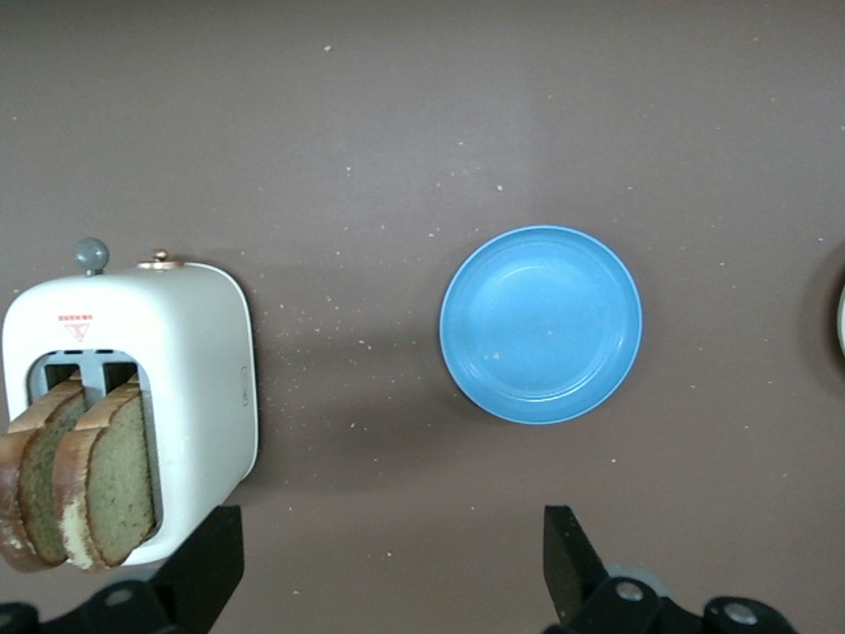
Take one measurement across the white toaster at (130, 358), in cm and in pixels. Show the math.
Real size: about 22.6 cm
Edge pixels: (65, 277), (233, 488)
Size in the image = sqrt((233 - 65)^2 + (488 - 277)^2) = 270 px
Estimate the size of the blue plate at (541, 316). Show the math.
Real size: about 19.8 cm
Edge pixels: (440, 324), (641, 324)
Size in the image = 641 - 440 = 201 px
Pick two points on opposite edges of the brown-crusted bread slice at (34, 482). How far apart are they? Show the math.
Real size: about 10.9 cm
Edge pixels: (23, 569), (46, 394)
Size in the image = sqrt((46 - 23)^2 + (569 - 394)^2) = 177 px
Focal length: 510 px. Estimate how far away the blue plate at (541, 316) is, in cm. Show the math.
Depth = focal length * real size / size in the image = 510 * 19.8 / 201 = 50.2 cm
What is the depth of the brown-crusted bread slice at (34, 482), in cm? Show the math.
Depth = focal length * real size / size in the image = 510 * 10.9 / 177 = 31.4 cm
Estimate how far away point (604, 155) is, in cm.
50.1
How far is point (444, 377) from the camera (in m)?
0.534
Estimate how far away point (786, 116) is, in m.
0.497
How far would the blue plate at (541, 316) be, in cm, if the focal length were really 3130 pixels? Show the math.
Depth = focal length * real size / size in the image = 3130 * 19.8 / 201 = 308.3 cm
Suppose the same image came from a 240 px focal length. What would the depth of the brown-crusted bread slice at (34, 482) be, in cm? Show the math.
Depth = focal length * real size / size in the image = 240 * 10.9 / 177 = 14.8 cm
